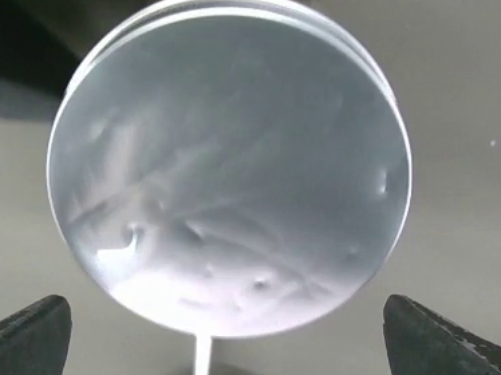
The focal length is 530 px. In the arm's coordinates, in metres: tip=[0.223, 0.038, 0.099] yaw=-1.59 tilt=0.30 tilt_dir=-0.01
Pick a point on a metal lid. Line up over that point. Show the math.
Metal lid: pixel (231, 157)
Going straight down, the gripper lands at: (225, 310)
Error right in the picture ≈ 0.001 m
Error up in the picture ≈ 0.052 m
Picture right, in the arm's axes = (cos(yaw), sin(yaw)) = (cos(-1.59), sin(-1.59)) = (-0.019, -1.000)
Picture up, in the arm's axes = (-sin(yaw), cos(yaw)) = (1.000, -0.019)
Move = error right × picture right + error up × picture up = 0.001 × (-0.019, -1.000) + 0.052 × (1.000, -0.019) = (0.052, -0.002) m
Target = tip + move = (0.223, 0.038) + (0.052, -0.002) = (0.275, 0.036) m
Length of the move = √(0.052² + (-0.002)²) = 0.052 m
Already lined up (within 0.02 m)? 0.052 ≥ 0.02, so no
